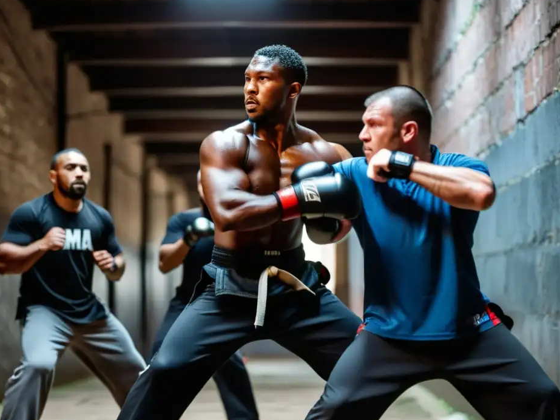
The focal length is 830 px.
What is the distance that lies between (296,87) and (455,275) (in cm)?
111

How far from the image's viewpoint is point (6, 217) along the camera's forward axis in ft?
24.7

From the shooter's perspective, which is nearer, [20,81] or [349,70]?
[20,81]

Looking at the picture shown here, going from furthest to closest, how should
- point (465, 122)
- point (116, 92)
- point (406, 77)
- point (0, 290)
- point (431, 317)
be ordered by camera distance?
point (116, 92)
point (406, 77)
point (0, 290)
point (465, 122)
point (431, 317)

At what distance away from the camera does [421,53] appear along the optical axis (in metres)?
7.88

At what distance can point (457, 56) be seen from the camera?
5997mm

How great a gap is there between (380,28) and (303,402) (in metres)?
4.07

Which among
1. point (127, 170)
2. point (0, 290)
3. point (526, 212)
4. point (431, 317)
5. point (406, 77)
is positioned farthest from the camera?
point (127, 170)

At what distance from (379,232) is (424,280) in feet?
0.68

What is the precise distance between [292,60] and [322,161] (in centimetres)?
47

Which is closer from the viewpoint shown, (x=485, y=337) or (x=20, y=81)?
(x=485, y=337)

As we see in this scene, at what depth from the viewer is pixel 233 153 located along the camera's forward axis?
3000mm

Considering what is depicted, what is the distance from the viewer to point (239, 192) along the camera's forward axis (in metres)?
2.80

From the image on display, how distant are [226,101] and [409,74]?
3419 millimetres

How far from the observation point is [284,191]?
270 cm

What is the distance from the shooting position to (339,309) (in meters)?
3.08

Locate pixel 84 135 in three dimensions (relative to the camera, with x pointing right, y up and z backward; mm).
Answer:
(-2447, 935, -10365)

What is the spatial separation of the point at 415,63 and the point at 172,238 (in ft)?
13.1

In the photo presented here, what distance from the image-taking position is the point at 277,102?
315cm

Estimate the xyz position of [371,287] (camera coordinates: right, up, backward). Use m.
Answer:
(0.29, -0.24, -2.61)

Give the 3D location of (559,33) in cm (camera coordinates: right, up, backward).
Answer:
(123, 78, -366)

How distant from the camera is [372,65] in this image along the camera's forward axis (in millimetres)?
10142

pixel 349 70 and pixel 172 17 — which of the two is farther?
pixel 349 70
